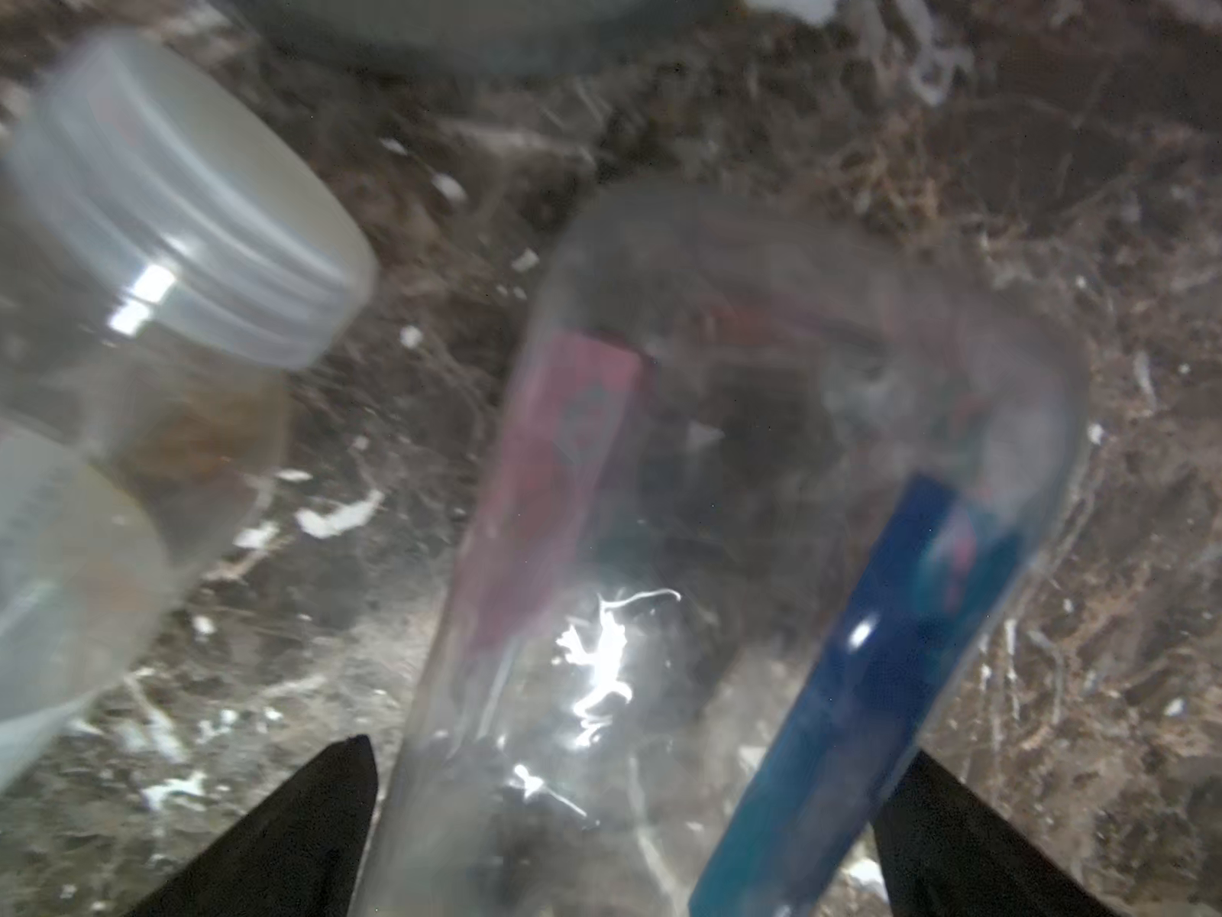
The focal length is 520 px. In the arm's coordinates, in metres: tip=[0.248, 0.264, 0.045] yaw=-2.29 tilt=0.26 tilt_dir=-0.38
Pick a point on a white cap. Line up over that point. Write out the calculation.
White cap: at (159, 179)
Where the gripper would land: (624, 662)
Gap right in the image ≈ -0.052 m
Gap up in the image ≈ 0.088 m
Image right, in the arm's axes = (cos(yaw), sin(yaw)) = (cos(-2.29), sin(-2.29)) = (-0.659, -0.752)
Image up, in the arm's axes = (-sin(yaw), cos(yaw)) = (0.752, -0.659)
Move = gap right * image right + gap up * image up = -0.052 * (-0.659, -0.752) + 0.088 * (0.752, -0.659) = (0.100, -0.019) m
New position = tip + move = (0.248, 0.264) + (0.100, -0.019) = (0.348, 0.245) m
Distance to move = sqrt(0.100^2 + (-0.019)^2) = 0.102 m
Lined up to begin with (within 0.02 m)? 0.102 >= 0.02, so no
